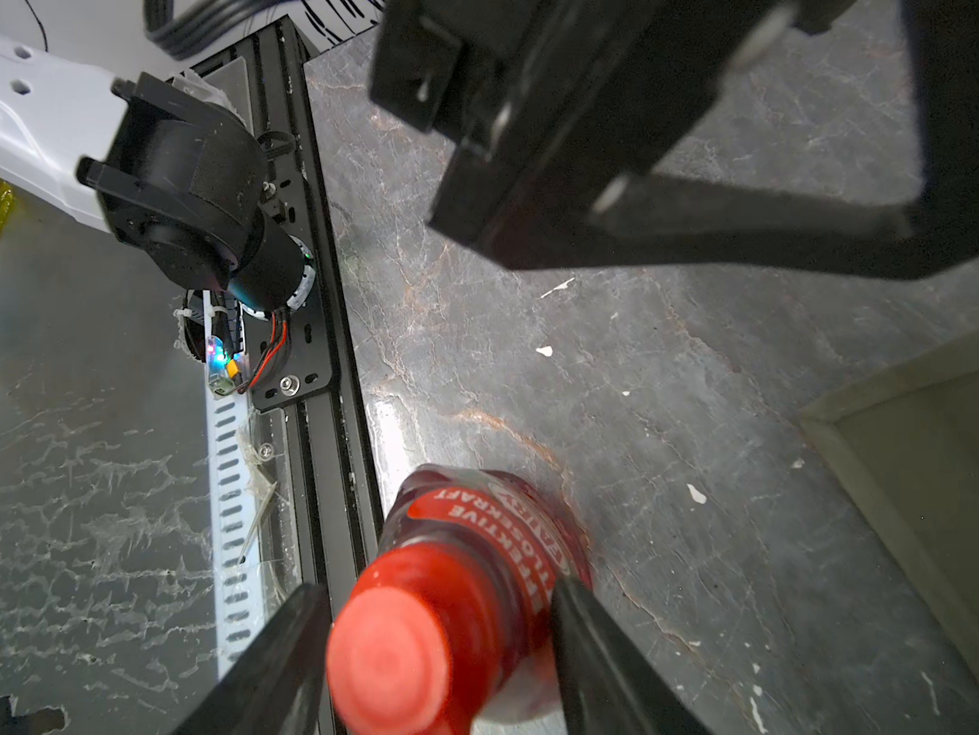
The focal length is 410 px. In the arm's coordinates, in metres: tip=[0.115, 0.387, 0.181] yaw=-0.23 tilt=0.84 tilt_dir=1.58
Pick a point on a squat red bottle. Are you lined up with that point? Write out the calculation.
Squat red bottle: pixel (498, 527)
Spot straight below the gripper: (439, 600)
Error right in the image ~ 0.013 m
Error up in the image ~ 0.015 m
Image right, in the arm's axes = (cos(yaw), sin(yaw)) = (cos(-0.23), sin(-0.23)) = (0.974, -0.228)
Image up, in the arm's axes = (-sin(yaw), cos(yaw)) = (0.228, 0.974)
Move = error right * image right + error up * image up = 0.013 * (0.974, -0.228) + 0.015 * (0.228, 0.974) = (0.016, 0.012) m
New position = tip + move = (0.115, 0.387) + (0.016, 0.012) = (0.131, 0.399) m
Distance to move = sqrt(0.016**2 + 0.012**2) = 0.02000 m
Lined up (within 0.02 m)? 0.02000 >= 0.02, so no
